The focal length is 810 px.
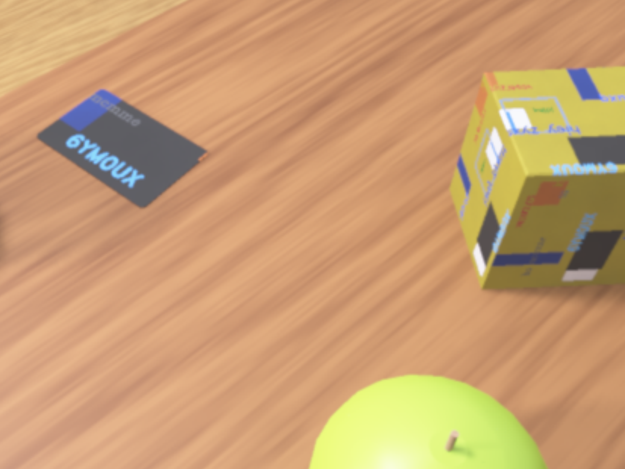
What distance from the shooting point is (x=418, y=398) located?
0.921 ft

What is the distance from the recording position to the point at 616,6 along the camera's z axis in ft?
1.817

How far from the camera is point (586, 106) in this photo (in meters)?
0.367

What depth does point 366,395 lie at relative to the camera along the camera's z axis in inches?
11.44

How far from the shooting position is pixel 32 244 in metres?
0.396
